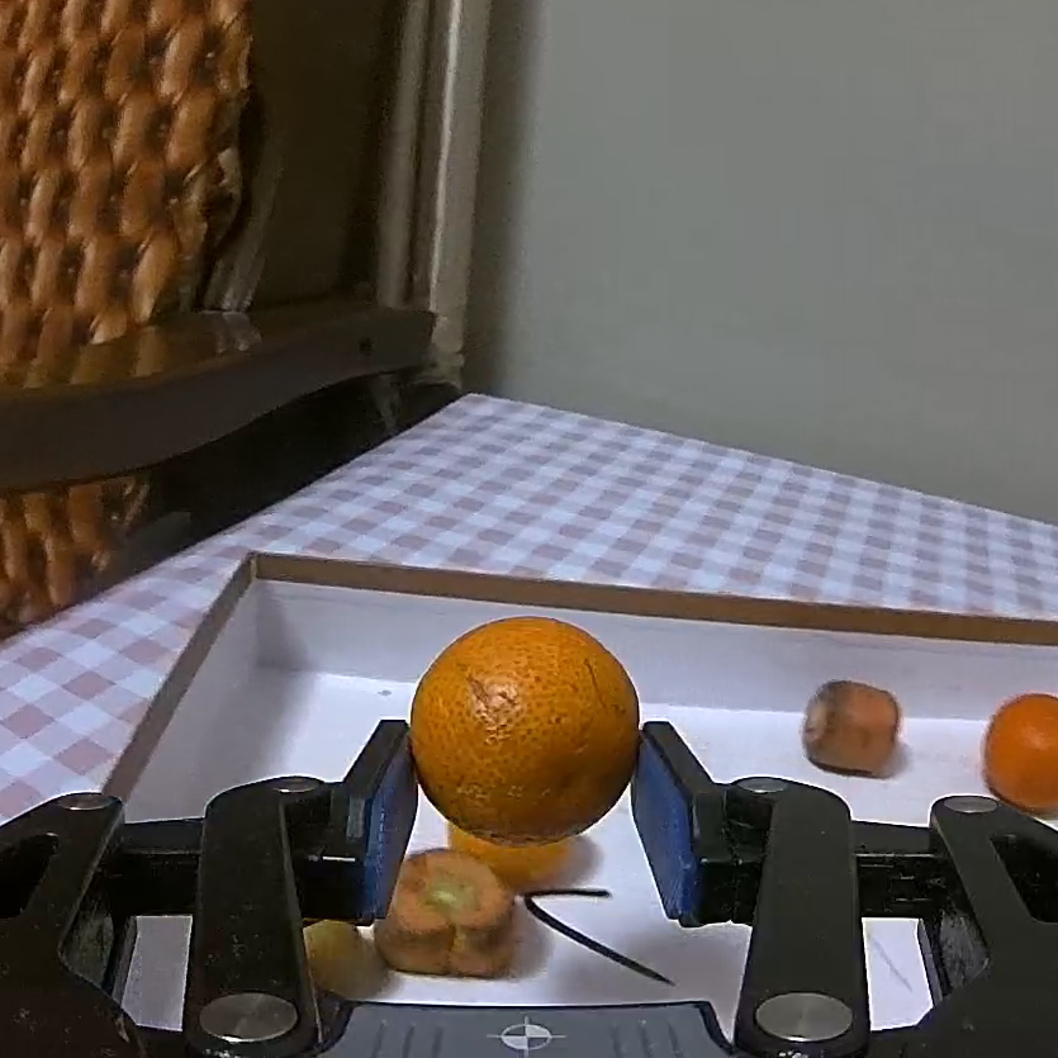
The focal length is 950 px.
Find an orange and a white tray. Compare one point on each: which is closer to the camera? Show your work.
Orange: pixel (523, 724), depth ~ 13.6 cm
White tray: pixel (305, 655), depth ~ 32.3 cm
Compare the depths: 13.6 < 32.3
Closer: orange
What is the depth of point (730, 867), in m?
0.099
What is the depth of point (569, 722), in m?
0.137
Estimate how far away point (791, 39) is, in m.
0.570
